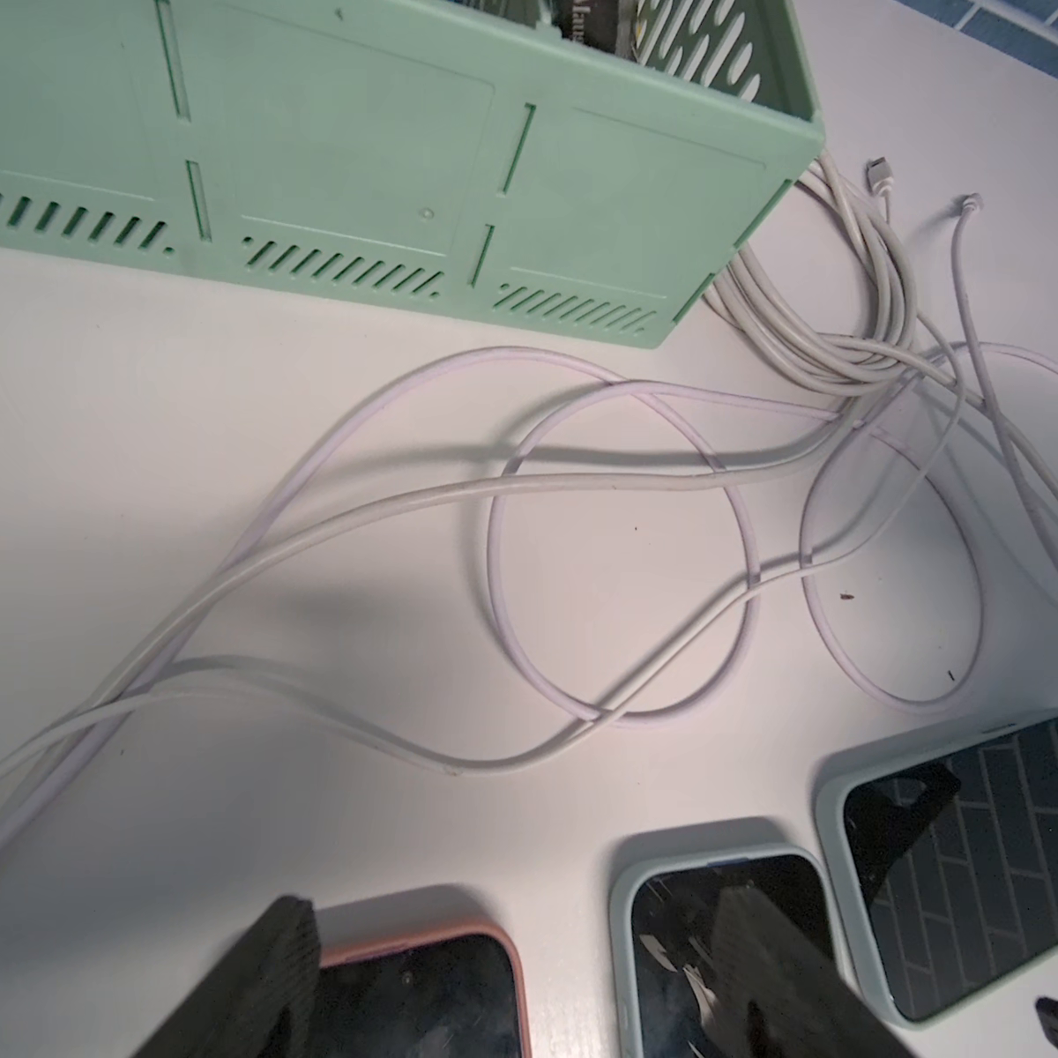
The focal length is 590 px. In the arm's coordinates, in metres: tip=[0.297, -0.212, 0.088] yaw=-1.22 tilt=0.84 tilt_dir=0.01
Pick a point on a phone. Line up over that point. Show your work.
Phone: pixel (973, 839)
Spot straight below the gripper: (423, 844)
Offset right in the image ≈ 0.203 m
Offset up in the image ≈ -0.006 m
Image right, in the arm's axes = (cos(yaw), sin(yaw)) = (cos(-1.22), sin(-1.22)) = (0.344, -0.939)
Image up, in the arm's axes = (-sin(yaw), cos(yaw)) = (0.939, 0.344)
Move = offset right × image right + offset up × image up = 0.203 × (0.344, -0.939) + (-0.006) × (0.939, 0.344) = (0.064, -0.193) m
Goal = tip + move = (0.297, -0.212) + (0.064, -0.193) = (0.361, -0.405) m
Length of the move = √(0.064² + (-0.193)²) = 0.203 m
Lined up to begin with (within 0.02 m)? 0.203 ≥ 0.02, so no
